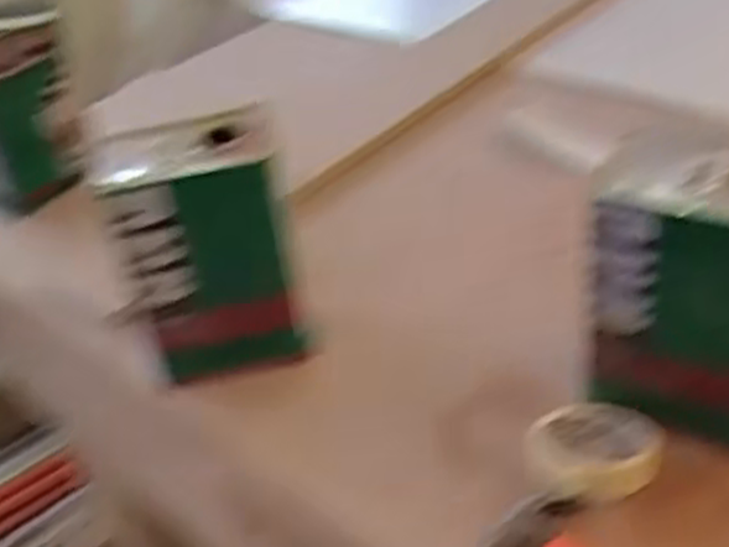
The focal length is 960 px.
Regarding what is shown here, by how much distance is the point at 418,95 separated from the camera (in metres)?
1.307

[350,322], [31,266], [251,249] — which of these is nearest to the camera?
[251,249]

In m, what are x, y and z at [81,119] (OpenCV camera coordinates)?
(-0.357, -0.194, 1.217)

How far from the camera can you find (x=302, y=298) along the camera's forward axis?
3.013ft

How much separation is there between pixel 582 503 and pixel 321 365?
313 mm

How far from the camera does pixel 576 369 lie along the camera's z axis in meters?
1.079

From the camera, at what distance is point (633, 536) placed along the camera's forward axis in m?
0.733

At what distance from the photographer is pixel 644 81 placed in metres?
1.279

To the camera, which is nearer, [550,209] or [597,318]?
[597,318]

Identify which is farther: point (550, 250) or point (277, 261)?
point (550, 250)

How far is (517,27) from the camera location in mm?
1456

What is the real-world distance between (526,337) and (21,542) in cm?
104.4

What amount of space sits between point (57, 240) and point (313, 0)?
701 mm

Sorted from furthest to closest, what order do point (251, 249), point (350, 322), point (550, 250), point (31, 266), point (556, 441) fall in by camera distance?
point (31, 266) → point (550, 250) → point (350, 322) → point (251, 249) → point (556, 441)

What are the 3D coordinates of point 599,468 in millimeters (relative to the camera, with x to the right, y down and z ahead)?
(182, 151, 740)

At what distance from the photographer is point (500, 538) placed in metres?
0.716

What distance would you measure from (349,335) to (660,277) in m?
0.346

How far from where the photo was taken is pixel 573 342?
1.074 m

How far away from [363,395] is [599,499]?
0.991 feet

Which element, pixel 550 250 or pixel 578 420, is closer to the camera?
pixel 578 420

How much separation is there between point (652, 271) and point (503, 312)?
0.329m

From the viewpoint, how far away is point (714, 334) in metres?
0.716

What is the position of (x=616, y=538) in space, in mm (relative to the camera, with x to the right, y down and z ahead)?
(194, 204, 733)
